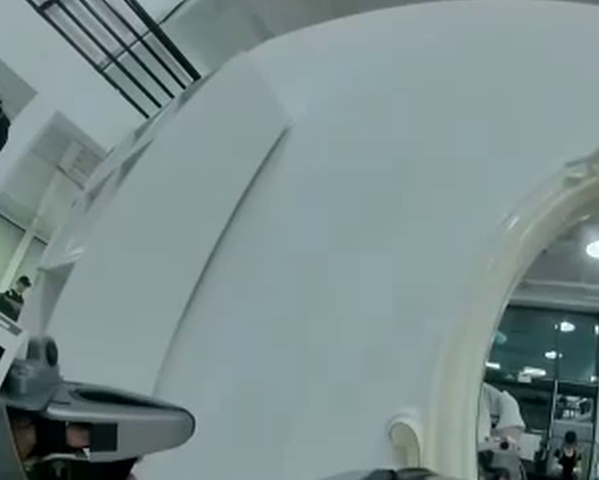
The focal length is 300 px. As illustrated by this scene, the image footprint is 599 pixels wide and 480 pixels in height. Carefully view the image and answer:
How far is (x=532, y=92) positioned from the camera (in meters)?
0.504

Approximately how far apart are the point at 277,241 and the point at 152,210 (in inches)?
10.59

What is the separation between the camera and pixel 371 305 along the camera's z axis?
1.353ft

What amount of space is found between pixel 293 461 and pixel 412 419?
19.6 centimetres

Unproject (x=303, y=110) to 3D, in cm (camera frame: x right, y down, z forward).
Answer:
(0.0, -41.6, 99.4)

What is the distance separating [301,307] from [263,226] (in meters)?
0.259

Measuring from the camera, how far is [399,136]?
628mm

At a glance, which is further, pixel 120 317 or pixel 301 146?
pixel 301 146

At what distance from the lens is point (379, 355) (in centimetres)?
35.8

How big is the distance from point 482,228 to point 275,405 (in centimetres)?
40.2

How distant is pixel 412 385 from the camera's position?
12.08 inches

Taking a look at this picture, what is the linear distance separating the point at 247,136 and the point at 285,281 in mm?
464

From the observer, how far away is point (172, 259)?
26.25 inches

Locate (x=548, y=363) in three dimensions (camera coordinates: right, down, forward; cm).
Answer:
(27.0, 12.7, 23.5)

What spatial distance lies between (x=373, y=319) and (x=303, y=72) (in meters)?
1.231

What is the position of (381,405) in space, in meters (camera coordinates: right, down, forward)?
(0.091, 0.198, 0.316)

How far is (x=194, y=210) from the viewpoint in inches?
28.08

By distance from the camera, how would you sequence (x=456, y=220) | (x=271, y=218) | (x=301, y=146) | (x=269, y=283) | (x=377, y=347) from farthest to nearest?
1. (x=301, y=146)
2. (x=271, y=218)
3. (x=269, y=283)
4. (x=456, y=220)
5. (x=377, y=347)

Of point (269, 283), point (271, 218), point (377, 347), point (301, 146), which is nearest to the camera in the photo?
point (377, 347)

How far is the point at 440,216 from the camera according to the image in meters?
0.437

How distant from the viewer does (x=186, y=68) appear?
3.067 metres

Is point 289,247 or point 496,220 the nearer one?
point 496,220

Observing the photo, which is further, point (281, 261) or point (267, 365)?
point (281, 261)
